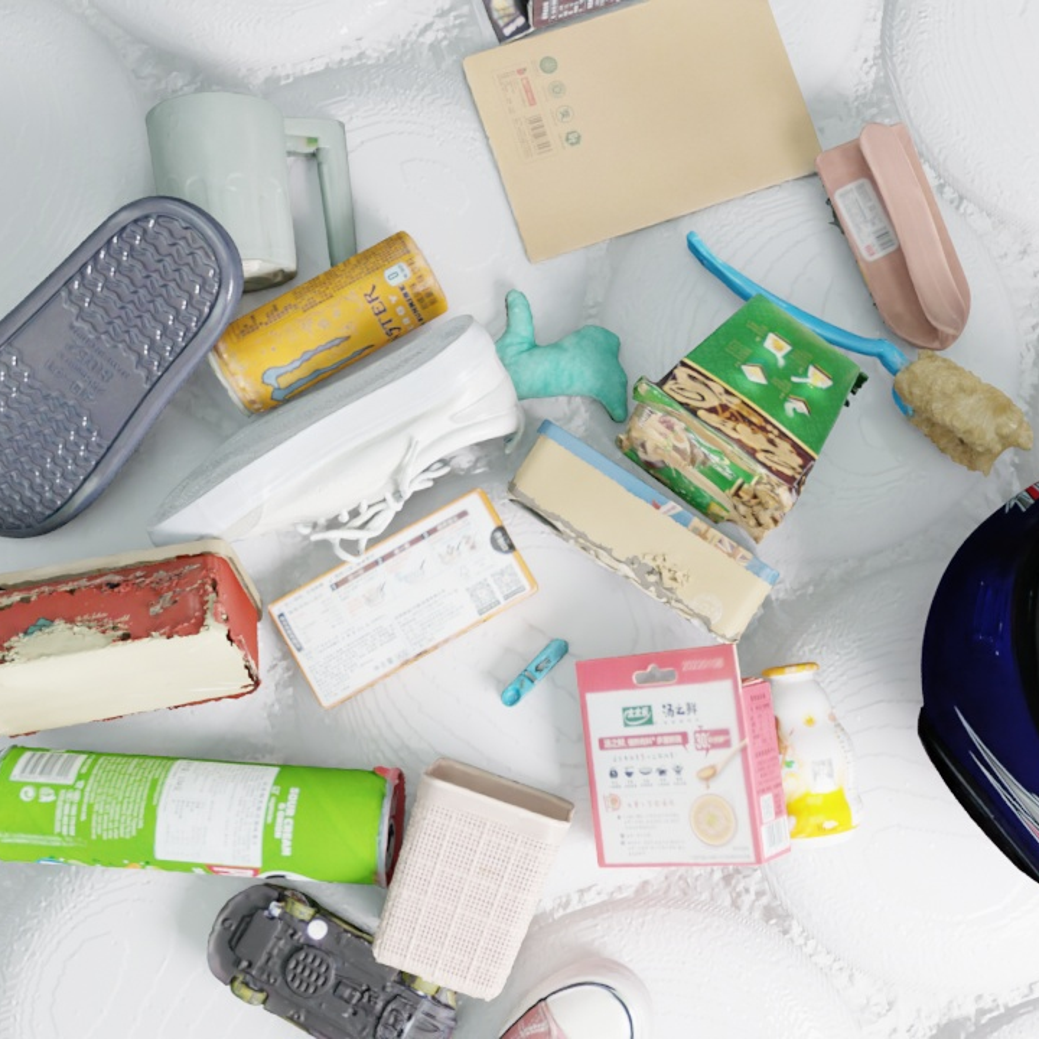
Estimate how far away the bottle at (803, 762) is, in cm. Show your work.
Edges: (797, 663), (827, 837)
Real size ≈ 10.8 cm
Apparent size = √((827 − 797)² + (837 − 663)²) = 177 px
Focal length ≈ 1320 px
Depth = focal length × real size / apparent size = 1320 × 10.8 / 177 = 80.5 cm
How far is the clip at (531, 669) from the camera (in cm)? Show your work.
Edges: (565, 640), (503, 704)
Real size ≈ 5.6 cm
Apparent size = √((565 − 503)² + (704 − 640)²) = 89 px
Depth = focal length × real size / apparent size = 1320 × 5.6 / 89 = 83.1 cm
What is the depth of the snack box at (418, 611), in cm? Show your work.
Edges: (293, 658), (510, 536)
Real size ≈ 15.6 cm
Apparent size = √((510 − 293)² + (658 − 536)²) = 249 px
Depth = focal length × real size / apparent size = 1320 × 15.6 / 249 = 82.7 cm
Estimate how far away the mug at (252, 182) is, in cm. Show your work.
Edges: (155, 193), (352, 193)
Real size ≈ 12.3 cm
Apparent size = 352 − 155 = 197 px
Depth = focal length × real size / apparent size = 1320 × 12.3 / 197 = 82.4 cm
